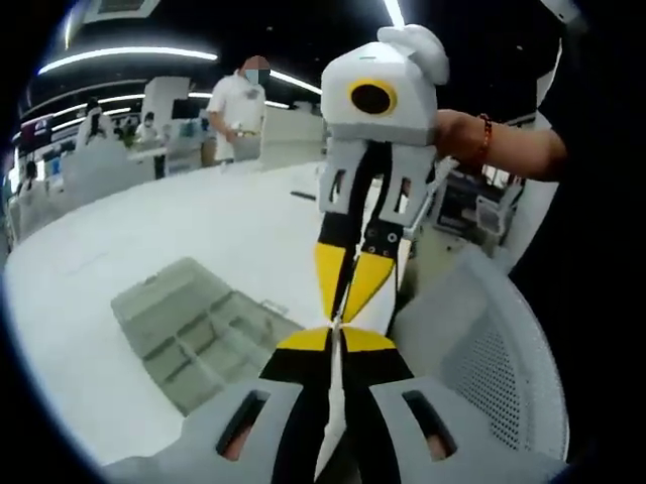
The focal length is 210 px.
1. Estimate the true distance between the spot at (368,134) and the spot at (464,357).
Somewhere around 218 millimeters.
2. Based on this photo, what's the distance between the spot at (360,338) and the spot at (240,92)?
Best guess: 1577 millimeters.
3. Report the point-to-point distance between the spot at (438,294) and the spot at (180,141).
About 3308 millimeters, straight-line.
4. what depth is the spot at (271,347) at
Close to 235 millimeters.
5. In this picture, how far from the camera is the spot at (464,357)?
Approximately 156 millimeters.
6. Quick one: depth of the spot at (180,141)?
It's about 2227 millimeters away.
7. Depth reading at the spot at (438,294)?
I'd say 241 millimeters.
